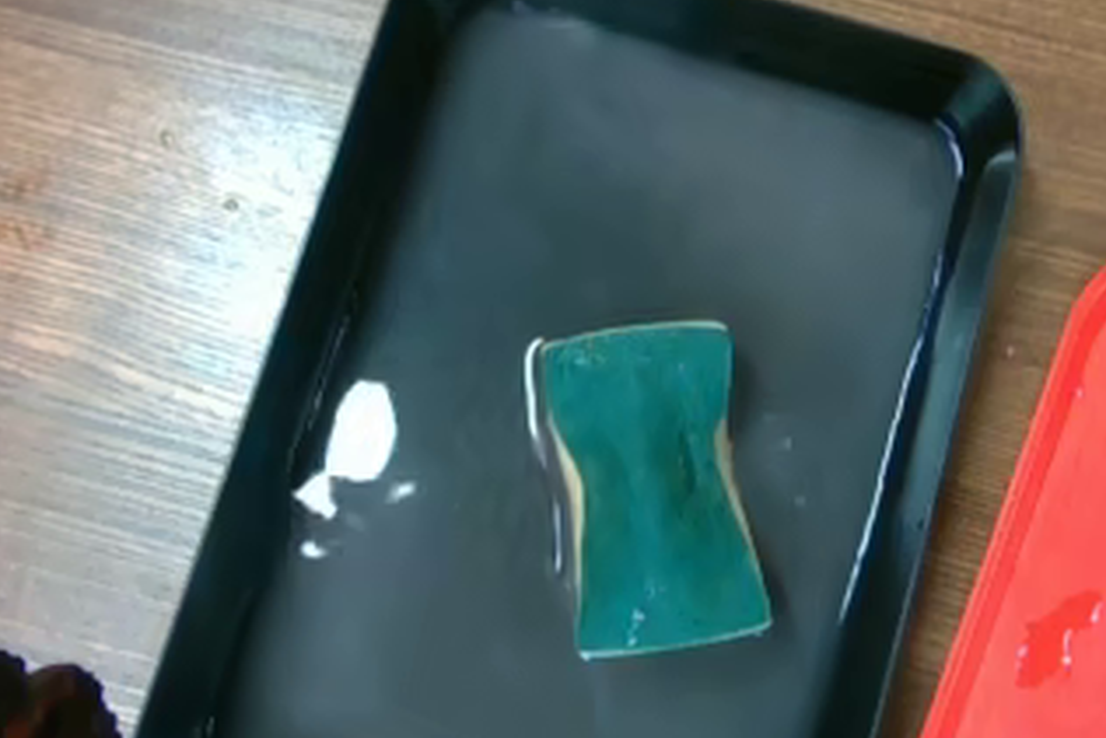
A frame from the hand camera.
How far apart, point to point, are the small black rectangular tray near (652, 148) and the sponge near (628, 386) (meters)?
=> Straight line: 0.083 m.
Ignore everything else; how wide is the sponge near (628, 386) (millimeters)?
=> roughly 48 mm
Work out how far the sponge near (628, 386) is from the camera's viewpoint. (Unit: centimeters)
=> 32.1 cm, roughly.
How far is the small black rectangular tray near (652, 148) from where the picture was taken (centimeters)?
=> Maybe 36.0 cm.
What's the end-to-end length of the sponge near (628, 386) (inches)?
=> around 3.5 in
